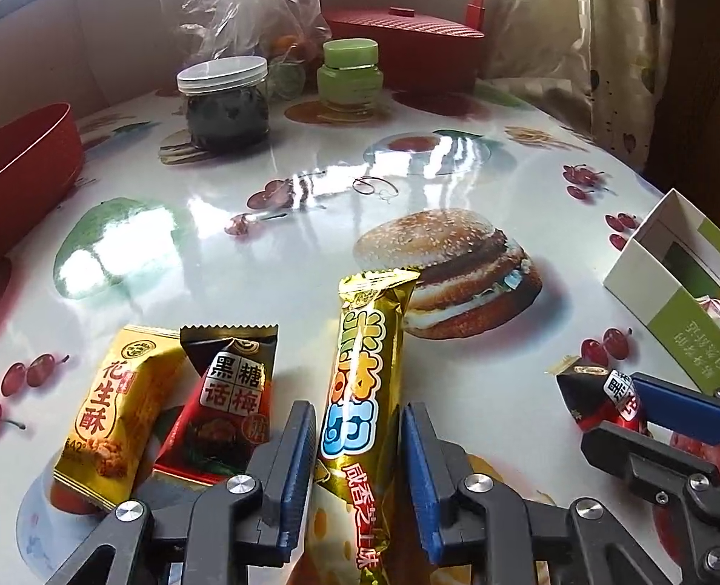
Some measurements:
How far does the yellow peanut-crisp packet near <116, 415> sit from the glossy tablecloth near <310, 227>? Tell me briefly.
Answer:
Close to 13.4 cm.
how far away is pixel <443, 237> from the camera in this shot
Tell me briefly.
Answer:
Roughly 19.8 cm from the viewpoint.
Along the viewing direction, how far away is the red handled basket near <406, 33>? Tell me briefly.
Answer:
Close to 31.9 cm.
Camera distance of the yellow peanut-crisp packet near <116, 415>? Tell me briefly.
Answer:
I'd estimate 10.0 cm.
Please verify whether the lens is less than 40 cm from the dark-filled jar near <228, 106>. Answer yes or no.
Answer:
Yes.
